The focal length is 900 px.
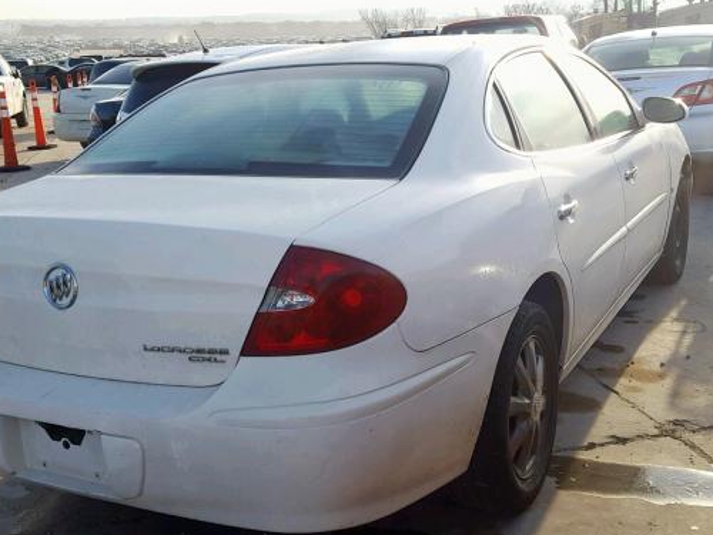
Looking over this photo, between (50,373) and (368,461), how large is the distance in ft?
3.04

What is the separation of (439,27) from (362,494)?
1327 cm

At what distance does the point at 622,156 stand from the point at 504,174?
54.3 inches

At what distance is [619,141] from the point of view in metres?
4.17

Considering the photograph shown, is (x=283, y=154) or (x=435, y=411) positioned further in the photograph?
(x=283, y=154)

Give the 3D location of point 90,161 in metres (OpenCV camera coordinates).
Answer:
(-0.97, -0.38, 3.26)

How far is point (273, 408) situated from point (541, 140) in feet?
5.60

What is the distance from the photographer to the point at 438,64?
317 cm

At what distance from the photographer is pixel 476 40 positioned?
349 centimetres

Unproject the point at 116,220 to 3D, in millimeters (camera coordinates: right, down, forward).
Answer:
(-649, -127, 2423)

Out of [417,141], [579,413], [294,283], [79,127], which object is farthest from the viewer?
[79,127]

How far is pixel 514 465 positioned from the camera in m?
2.92

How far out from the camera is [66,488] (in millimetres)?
2475

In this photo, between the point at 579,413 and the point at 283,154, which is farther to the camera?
the point at 579,413

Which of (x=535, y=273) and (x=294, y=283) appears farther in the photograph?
(x=535, y=273)

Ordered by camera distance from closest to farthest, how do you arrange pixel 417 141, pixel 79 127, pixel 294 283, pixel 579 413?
pixel 294 283, pixel 417 141, pixel 579 413, pixel 79 127

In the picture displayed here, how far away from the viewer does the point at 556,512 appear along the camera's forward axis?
3.06 m

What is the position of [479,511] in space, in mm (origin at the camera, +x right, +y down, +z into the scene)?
(409, 810, 3025)

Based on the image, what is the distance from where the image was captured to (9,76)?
57.2 ft

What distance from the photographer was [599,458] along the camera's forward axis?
136 inches

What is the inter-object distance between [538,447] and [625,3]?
89.7 ft

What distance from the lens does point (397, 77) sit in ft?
10.4

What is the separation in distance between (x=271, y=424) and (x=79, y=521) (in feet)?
4.09
